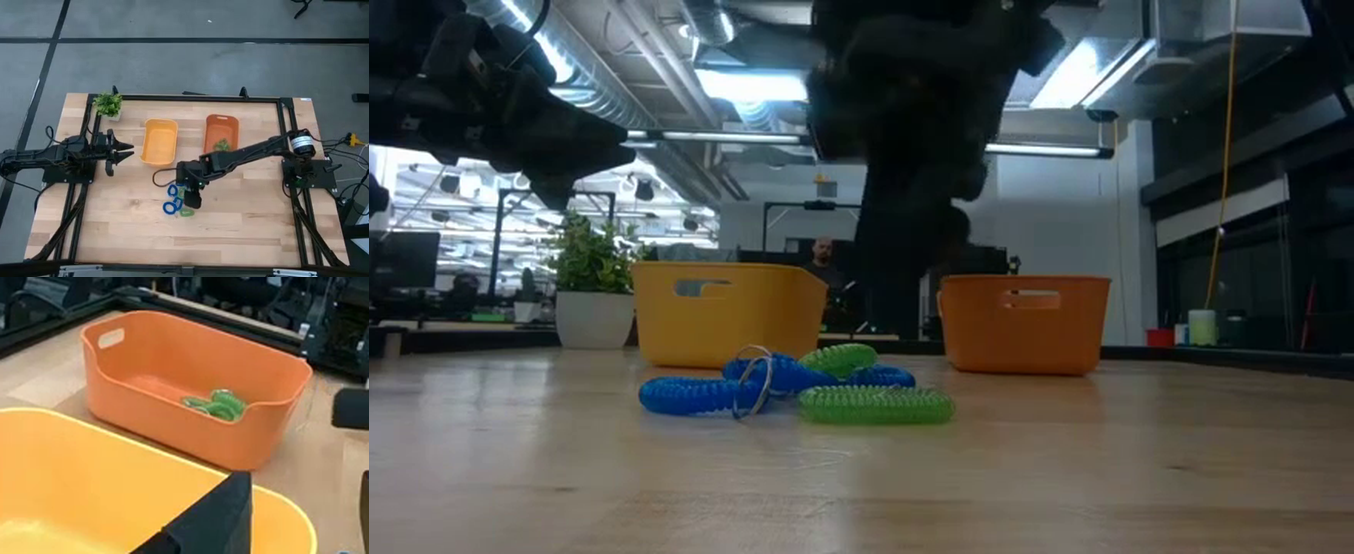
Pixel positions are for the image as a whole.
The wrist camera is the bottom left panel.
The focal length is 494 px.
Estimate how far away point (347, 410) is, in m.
0.332
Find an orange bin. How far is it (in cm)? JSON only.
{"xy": [261, 378], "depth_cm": 54.2}
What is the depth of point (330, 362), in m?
0.756
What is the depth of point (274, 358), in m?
0.532
